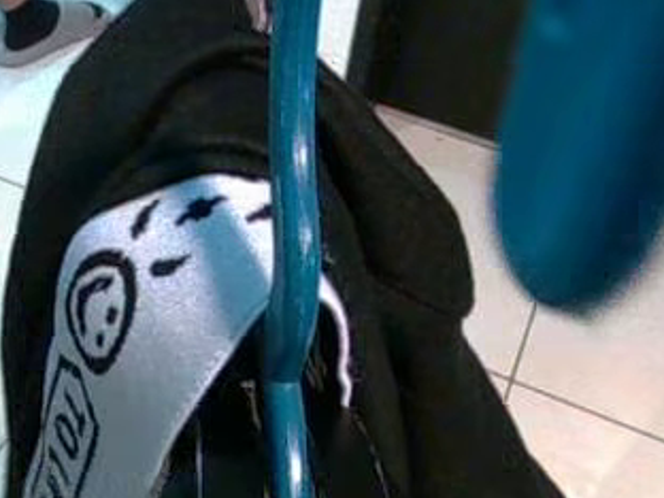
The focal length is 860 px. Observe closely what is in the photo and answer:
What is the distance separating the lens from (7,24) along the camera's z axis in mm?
1434

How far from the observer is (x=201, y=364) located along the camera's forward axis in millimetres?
91

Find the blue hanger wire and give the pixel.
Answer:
(296,218)

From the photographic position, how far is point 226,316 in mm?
99

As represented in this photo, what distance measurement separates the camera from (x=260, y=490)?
0.08 meters

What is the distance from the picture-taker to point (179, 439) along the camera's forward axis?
89 millimetres

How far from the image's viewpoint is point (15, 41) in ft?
4.74

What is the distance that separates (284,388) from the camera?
8.3 centimetres

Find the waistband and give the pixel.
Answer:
(135, 369)

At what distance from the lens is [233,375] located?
9.2 centimetres

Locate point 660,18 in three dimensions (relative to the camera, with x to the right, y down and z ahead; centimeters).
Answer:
(3.3, -2.3, 9.4)
